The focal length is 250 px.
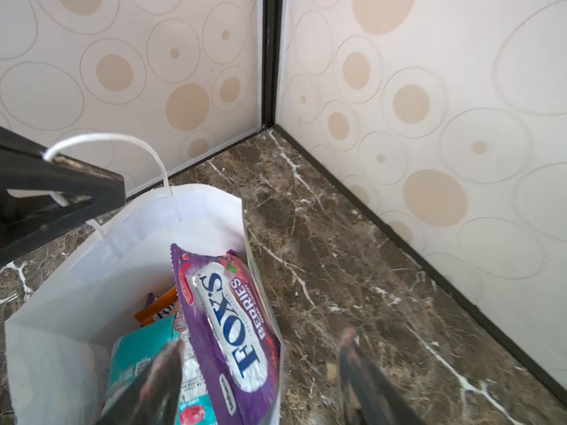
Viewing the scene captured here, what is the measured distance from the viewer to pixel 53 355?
17.8 centimetres

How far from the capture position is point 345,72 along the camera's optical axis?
478mm

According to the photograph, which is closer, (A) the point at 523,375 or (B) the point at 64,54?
(B) the point at 64,54

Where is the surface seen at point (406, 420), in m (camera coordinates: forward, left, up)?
(0.067, -0.030, -0.048)

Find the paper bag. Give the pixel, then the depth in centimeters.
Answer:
(54,338), 18.5 centimeters

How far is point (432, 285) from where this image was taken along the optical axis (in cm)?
49.1

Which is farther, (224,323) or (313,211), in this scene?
(313,211)

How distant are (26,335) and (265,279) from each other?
338 millimetres

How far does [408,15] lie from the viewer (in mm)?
361

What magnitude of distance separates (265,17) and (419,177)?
1.383 ft

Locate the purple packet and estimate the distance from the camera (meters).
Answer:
(230, 338), 0.188 meters

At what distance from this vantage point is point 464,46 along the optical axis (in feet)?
1.103

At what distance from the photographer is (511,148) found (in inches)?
13.99

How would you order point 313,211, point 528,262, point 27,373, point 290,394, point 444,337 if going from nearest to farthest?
point 27,373, point 290,394, point 528,262, point 444,337, point 313,211

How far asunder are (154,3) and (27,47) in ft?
0.628

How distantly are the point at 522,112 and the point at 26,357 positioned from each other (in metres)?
0.526

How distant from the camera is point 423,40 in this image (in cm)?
36.5

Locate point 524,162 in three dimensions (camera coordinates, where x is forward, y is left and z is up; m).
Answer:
(0.352, -0.302, 0.059)

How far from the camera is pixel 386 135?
48.0 centimetres
